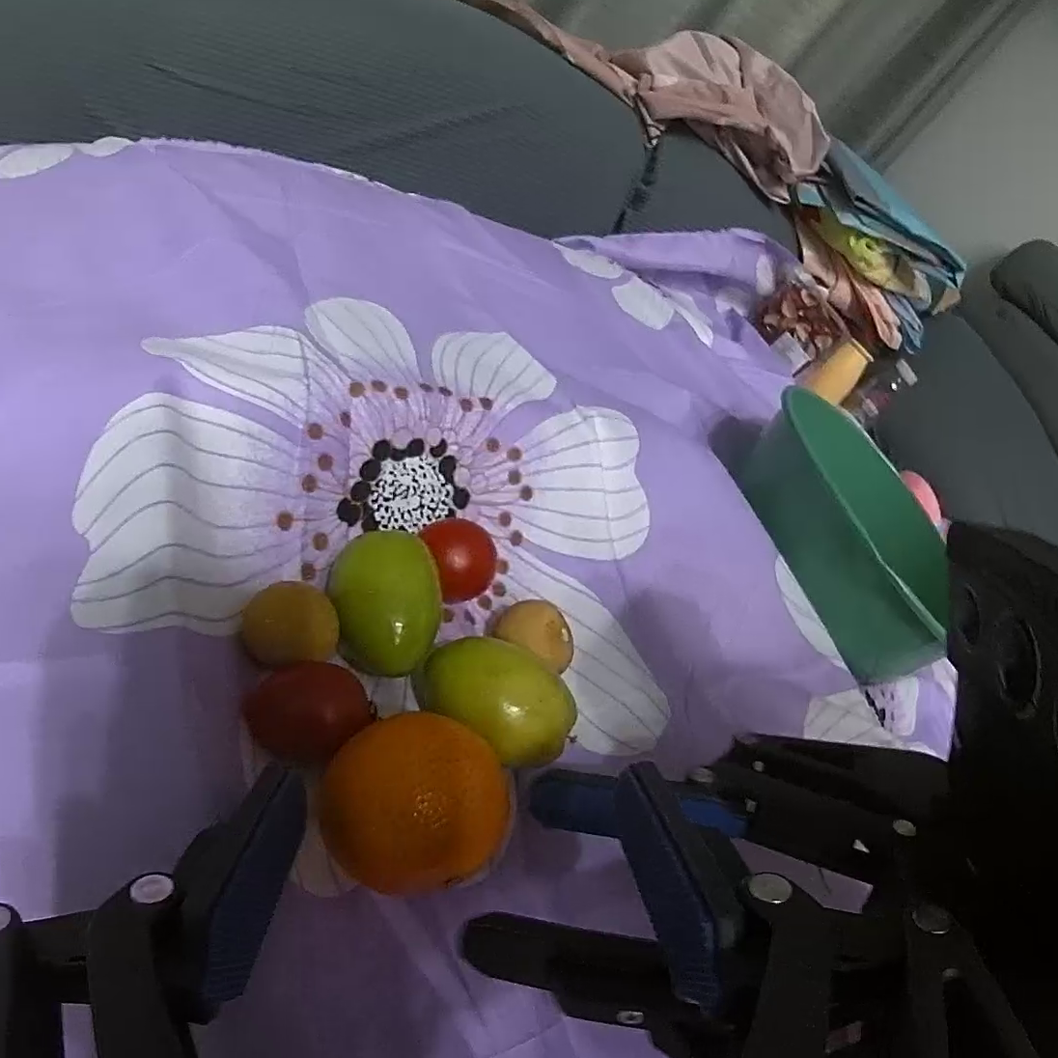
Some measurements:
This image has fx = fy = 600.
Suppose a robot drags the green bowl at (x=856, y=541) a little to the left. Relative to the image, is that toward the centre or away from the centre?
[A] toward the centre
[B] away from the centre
[A] toward the centre
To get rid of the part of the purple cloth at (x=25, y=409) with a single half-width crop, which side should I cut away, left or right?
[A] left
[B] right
[A] left
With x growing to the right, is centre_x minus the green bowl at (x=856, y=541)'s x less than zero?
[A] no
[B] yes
[B] yes
